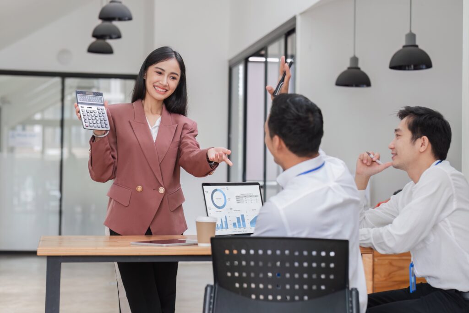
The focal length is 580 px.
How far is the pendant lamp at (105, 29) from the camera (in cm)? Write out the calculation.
Opposite edges: (91, 33), (121, 33)
True size ≈ 28.6 cm
Apparent size = 121 - 91 = 30 px
Depth = focal length × true size / apparent size = 580 × 28.6 / 30 = 552.9 cm
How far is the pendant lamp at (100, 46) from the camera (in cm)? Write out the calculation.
Opposite edges: (87, 48), (113, 50)
True size ≈ 29.2 cm
Apparent size = √((113 - 87)² + (50 - 48)²) = 26 px
Depth = focal length × true size / apparent size = 580 × 29.2 / 26 = 651.4 cm
